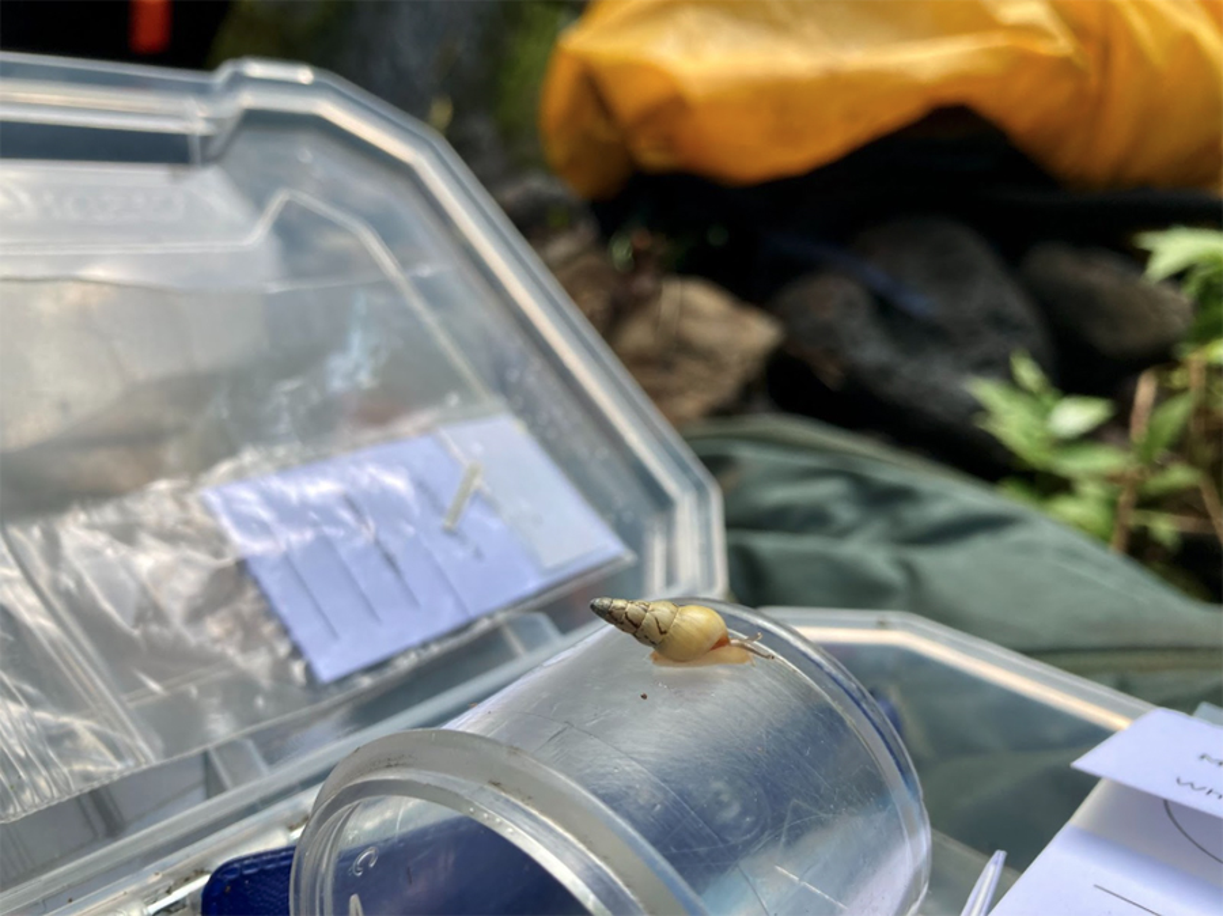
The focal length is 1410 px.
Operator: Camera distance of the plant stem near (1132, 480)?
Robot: 19.8 inches from the camera.
